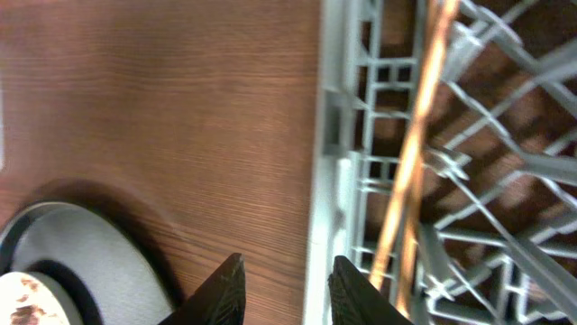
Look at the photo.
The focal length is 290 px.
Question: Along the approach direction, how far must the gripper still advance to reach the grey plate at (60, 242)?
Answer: Roughly 22.1 centimetres ahead of the tips.

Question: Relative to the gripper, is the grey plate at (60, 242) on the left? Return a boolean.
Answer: True

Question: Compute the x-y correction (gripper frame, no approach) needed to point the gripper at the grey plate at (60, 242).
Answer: It's 29.0 centimetres left and 17.7 centimetres down in the gripper's frame.

